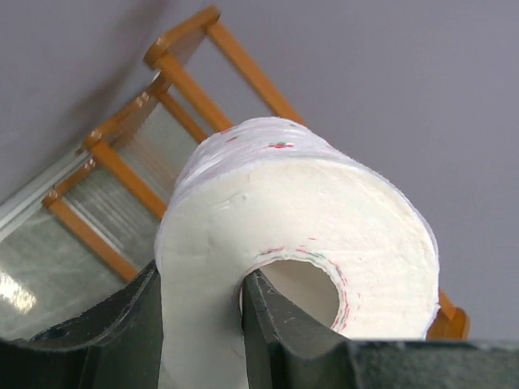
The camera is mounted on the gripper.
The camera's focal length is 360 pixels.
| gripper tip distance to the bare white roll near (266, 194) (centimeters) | 4.8 |
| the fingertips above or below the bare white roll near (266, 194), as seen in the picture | below |
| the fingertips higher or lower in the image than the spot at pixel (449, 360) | higher |
